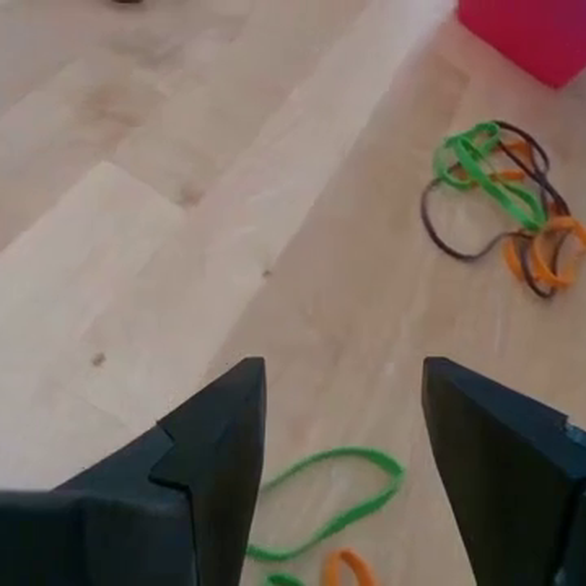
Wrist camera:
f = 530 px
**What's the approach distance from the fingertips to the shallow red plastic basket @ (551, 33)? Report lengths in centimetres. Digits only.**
35.1

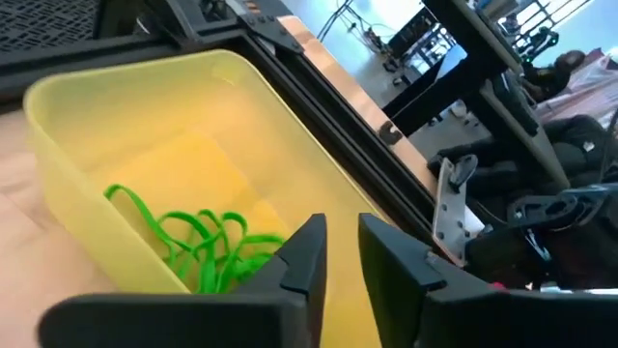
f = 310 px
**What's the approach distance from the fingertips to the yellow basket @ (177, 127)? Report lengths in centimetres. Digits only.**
12.0

